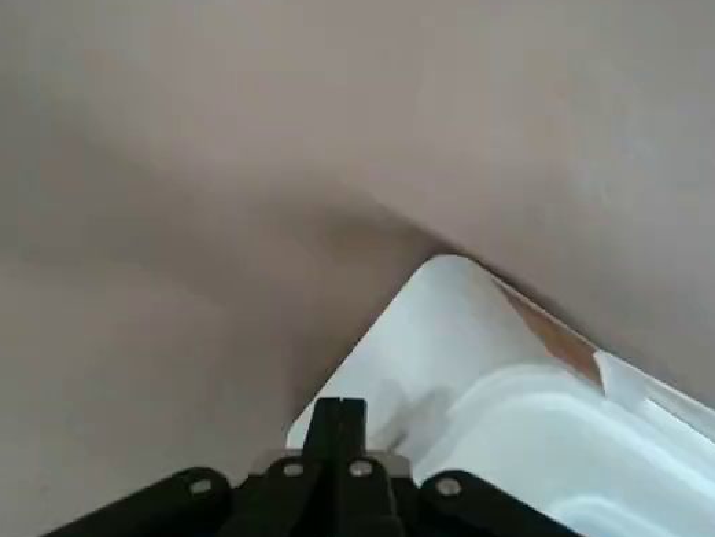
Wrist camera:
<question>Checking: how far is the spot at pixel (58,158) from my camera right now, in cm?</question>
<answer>21.3 centimetres, roughly.</answer>
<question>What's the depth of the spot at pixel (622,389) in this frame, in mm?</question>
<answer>Its depth is about 142 millimetres.</answer>
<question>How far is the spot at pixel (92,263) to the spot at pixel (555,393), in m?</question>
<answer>roughly 0.194 metres</answer>
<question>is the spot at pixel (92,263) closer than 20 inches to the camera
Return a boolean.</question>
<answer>True</answer>
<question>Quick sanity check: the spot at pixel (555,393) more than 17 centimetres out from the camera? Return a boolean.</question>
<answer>False</answer>
